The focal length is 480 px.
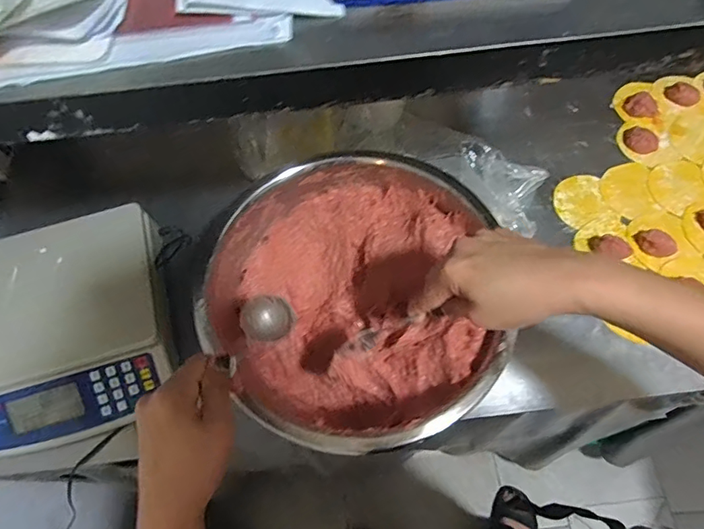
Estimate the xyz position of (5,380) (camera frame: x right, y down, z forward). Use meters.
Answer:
(-0.349, 0.116, 0.473)

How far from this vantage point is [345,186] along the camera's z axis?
0.524 metres

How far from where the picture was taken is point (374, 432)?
0.382 meters

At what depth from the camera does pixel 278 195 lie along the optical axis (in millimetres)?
496

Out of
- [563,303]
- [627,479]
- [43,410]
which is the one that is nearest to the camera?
[563,303]

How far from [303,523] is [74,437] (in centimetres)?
77.1

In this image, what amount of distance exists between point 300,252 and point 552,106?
0.408 metres

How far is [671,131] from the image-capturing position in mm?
631

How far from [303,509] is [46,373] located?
81.2cm

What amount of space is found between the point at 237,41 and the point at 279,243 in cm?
24.4

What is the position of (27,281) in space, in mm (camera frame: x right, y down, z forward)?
(-346, 18, 502)

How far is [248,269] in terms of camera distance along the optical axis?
510mm

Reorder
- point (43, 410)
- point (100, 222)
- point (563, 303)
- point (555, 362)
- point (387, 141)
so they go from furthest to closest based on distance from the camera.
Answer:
1. point (555, 362)
2. point (387, 141)
3. point (100, 222)
4. point (43, 410)
5. point (563, 303)

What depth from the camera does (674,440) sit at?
1124mm

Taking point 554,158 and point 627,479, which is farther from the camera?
point 627,479

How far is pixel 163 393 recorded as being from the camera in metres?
0.316

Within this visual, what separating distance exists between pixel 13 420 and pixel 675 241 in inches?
29.45

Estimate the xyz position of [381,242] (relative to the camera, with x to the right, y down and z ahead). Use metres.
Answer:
(0.031, -0.023, 0.508)

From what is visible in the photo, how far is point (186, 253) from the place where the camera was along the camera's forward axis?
23.15 inches

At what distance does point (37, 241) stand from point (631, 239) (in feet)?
2.210

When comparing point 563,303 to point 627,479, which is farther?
point 627,479

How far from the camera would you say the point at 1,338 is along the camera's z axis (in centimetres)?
48.2

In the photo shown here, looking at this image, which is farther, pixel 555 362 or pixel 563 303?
pixel 555 362
